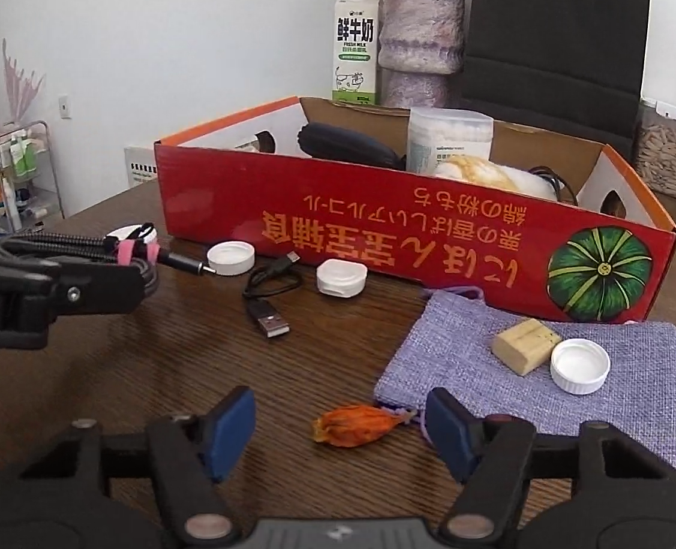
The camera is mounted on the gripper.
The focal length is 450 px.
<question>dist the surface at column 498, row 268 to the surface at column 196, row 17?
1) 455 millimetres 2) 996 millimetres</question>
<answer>2</answer>
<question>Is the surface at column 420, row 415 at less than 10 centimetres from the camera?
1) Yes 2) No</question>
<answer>2</answer>
